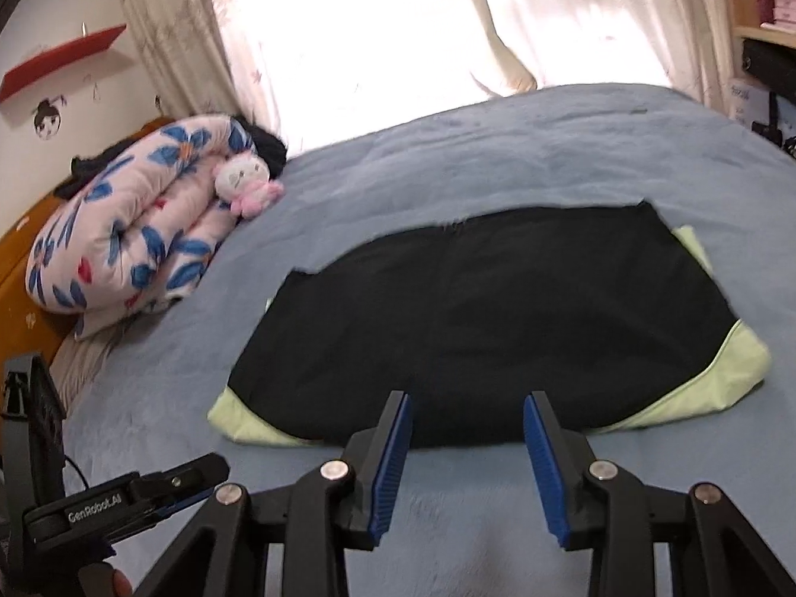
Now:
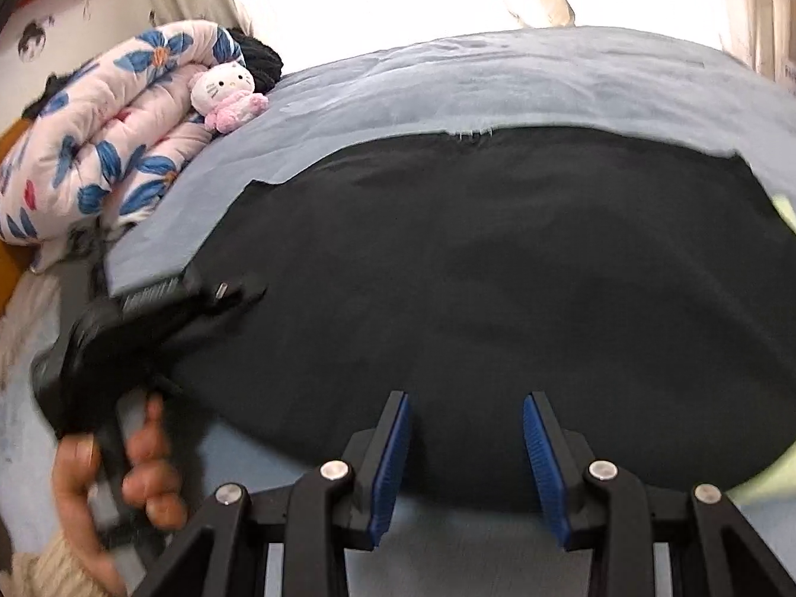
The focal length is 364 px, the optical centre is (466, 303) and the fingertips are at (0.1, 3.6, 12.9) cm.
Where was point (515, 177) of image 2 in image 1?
[481, 255]
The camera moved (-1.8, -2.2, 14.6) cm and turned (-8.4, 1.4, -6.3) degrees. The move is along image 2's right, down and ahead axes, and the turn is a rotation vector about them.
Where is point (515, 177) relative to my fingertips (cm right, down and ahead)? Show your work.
Match in image 1: (481, 255)
Lens distortion: too large to triangulate
Estimated depth ≈ 24.7 cm
Right of the camera ≈ 3.5 cm
Down from the camera ≈ -9.0 cm
From the fingertips = (right, down, depth) − fingertips = (3.5, -9.0, 24.7) − (0.1, 3.6, 12.9) = (3.4, -12.6, 11.8) cm
Would the fingertips close on that exact spot? no
